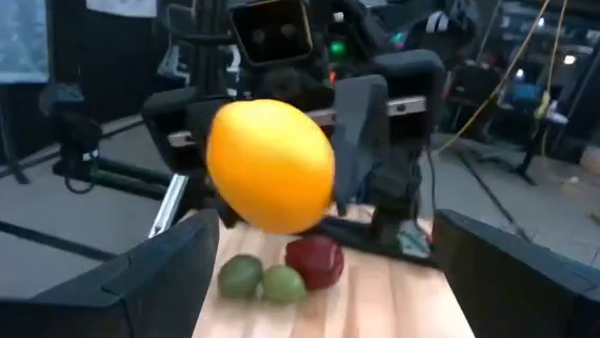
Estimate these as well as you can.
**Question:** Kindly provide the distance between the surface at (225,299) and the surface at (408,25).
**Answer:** 40.6 centimetres

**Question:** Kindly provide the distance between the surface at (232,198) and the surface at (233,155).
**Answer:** 1.8 centimetres

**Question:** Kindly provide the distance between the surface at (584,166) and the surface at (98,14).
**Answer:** 567.9 centimetres

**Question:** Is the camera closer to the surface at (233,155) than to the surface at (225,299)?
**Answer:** yes

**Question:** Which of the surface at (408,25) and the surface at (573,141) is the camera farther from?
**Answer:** the surface at (573,141)

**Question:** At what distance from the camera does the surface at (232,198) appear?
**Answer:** 13.9 centimetres

